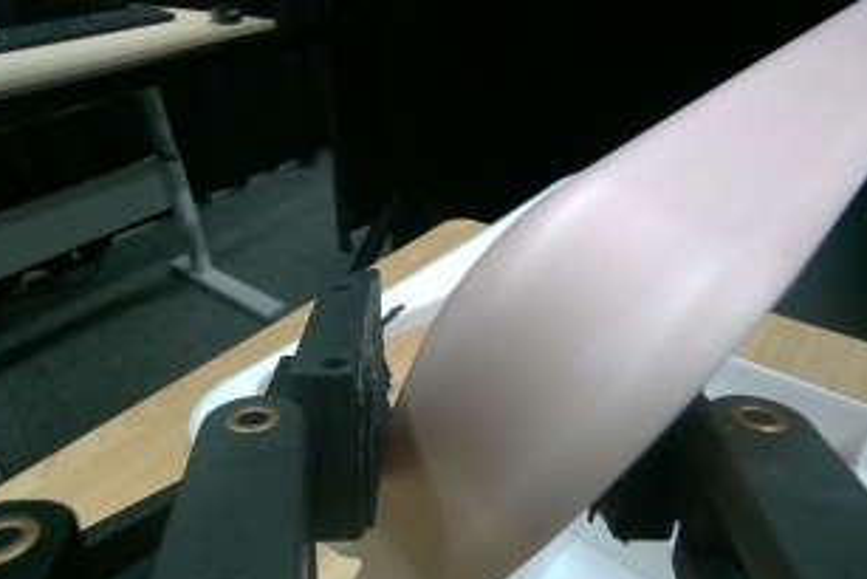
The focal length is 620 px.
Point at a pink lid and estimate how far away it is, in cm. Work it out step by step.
Pixel: (617, 309)
Opposite edges: (530, 209), (708, 375)
Apparent size = √((708 − 530)² + (375 − 209)²) = 243 px
Real size ≈ 3.1 cm
Depth = focal length × real size / apparent size = 620 × 3.1 / 243 = 7.9 cm
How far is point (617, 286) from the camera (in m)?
0.073
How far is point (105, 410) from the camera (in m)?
1.456
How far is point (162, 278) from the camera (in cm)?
193.6
